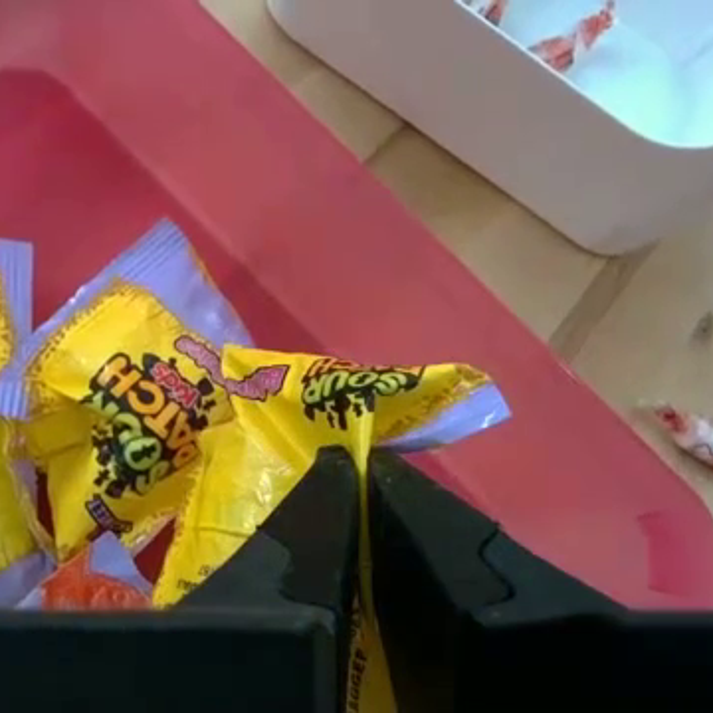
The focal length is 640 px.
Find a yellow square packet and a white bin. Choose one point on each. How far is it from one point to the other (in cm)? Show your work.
Yellow square packet: at (117, 399), depth ~ 15.8 cm
White bin: at (626, 139), depth ~ 19.6 cm
Offset in the image plane ~ 16.5 cm
Depth offset = 19.6 - 15.8 = 3.8 cm
Distance = sqrt(offset in the image plane**2 + depth offset**2) = sqrt(16.5**2 + 3.8**2) = 16.9 cm
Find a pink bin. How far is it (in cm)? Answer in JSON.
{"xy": [46, 121], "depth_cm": 20.7}
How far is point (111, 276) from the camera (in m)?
0.173
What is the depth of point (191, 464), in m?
0.162
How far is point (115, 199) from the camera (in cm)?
20.5
